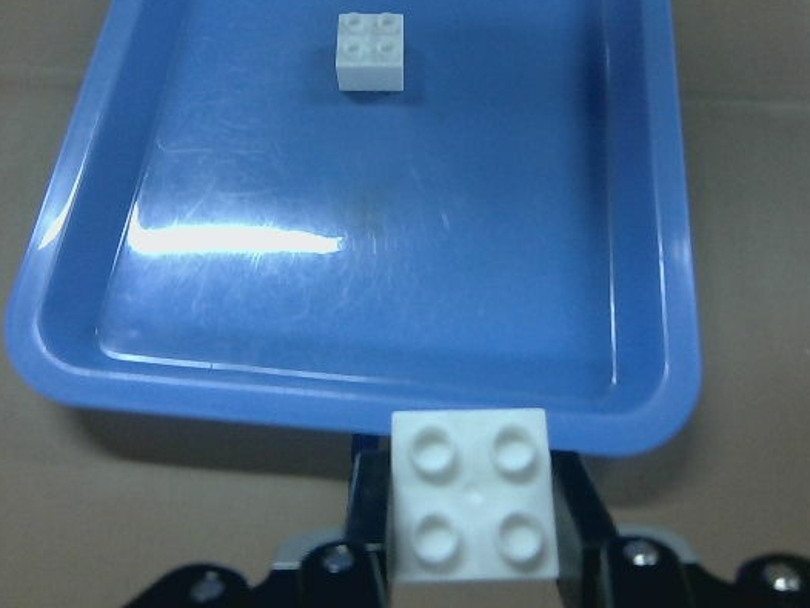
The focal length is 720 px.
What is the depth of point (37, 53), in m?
0.363
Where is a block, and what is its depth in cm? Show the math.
Position in the image: (471, 476)
Opposite edges: (471, 411), (474, 579)
Size in the image = √((474 - 471)² + (579 - 411)²) = 168 px
Actual size ≈ 3.1 cm
Depth = focal length · actual size / size in the image = 720 · 3.1 / 168 = 13.3 cm
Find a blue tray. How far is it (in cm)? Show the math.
Position in the image: (267, 245)
Opposite edges: (59, 161), (682, 161)
Size in the image = 682 - 59 = 623 px
Actual size ≈ 26.4 cm
Depth = focal length · actual size / size in the image = 720 · 26.4 / 623 = 30.5 cm
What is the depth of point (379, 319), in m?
0.304
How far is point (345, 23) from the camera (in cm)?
34.5
